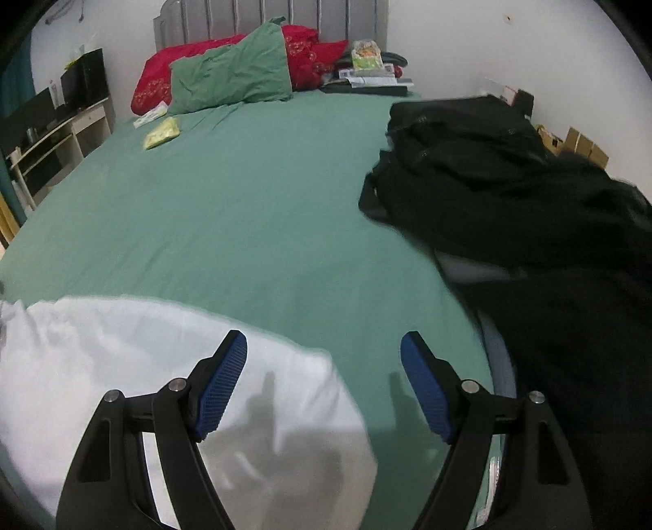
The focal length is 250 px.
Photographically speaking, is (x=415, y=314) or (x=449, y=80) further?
(x=449, y=80)

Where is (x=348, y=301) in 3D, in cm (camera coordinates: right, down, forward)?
(1.9, 2.5, 20.3)

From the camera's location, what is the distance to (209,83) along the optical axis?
0.674m

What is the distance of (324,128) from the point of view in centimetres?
47.6

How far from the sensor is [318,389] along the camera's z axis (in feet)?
0.472

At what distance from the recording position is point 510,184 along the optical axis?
0.154m

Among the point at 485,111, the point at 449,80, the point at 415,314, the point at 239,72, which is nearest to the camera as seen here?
the point at 415,314

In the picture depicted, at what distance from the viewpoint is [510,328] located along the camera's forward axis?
0.462 ft

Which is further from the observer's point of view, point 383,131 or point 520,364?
point 383,131

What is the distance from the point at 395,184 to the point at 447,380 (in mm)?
233

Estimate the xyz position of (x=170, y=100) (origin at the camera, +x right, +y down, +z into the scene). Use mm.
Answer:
(-742, -816, 816)

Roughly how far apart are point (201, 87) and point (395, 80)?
2.489 feet

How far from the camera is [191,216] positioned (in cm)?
28.0

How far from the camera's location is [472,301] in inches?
6.96

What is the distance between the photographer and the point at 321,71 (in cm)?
77.6

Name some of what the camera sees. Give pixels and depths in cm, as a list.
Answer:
- green bed [253, 212]: 28.0 cm
- white garment [122, 359]: 14.3 cm

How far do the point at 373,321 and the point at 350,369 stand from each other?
0.136 feet

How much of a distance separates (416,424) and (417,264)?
139mm
